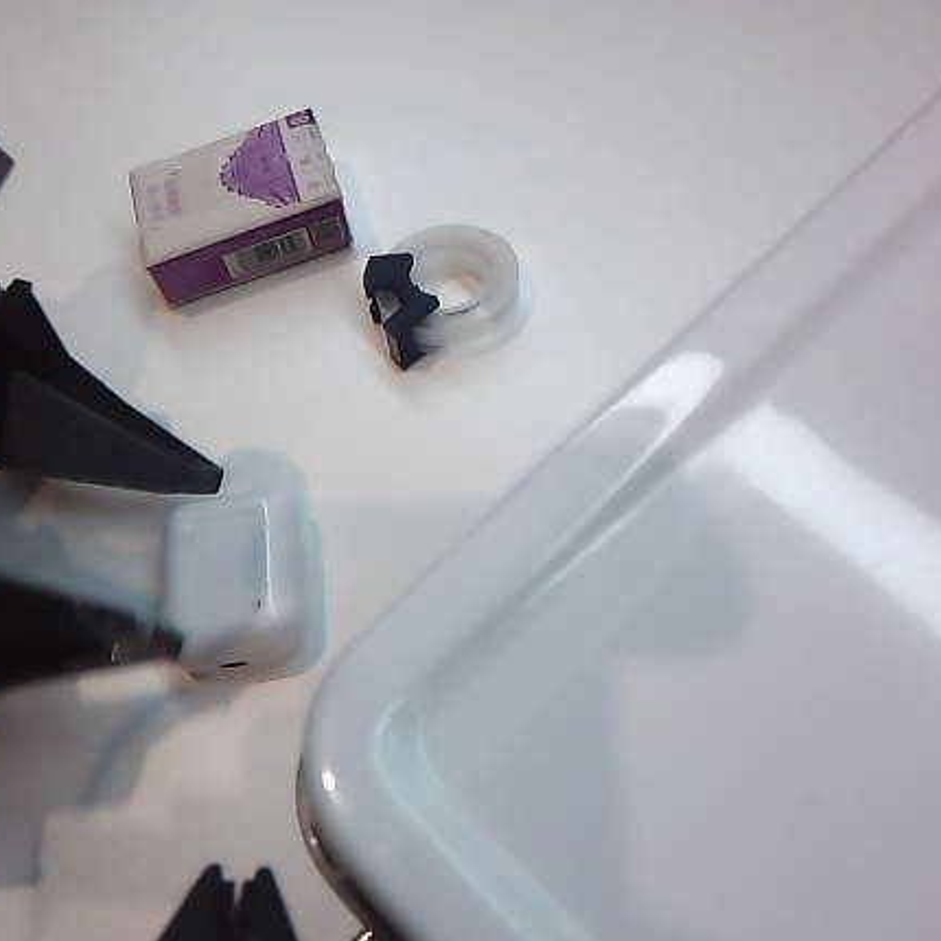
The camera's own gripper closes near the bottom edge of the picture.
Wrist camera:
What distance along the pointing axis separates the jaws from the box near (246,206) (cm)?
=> The box near (246,206) lies ahead of the gripper tips, along the gripper axis, by 29.4 cm.
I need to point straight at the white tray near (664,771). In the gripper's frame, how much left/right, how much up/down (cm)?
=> The alignment correction needed for the white tray near (664,771) in the gripper frame is 8.8 cm to the right and 9.9 cm down.
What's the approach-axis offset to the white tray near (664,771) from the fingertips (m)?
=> Along the gripper's pointing direction, the white tray near (664,771) lies ahead of the fingertips by 0.118 m.
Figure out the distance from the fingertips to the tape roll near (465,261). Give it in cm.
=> The tape roll near (465,261) is located 27.6 cm from the end effector's fingertips.
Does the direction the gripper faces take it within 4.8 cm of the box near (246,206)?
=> yes
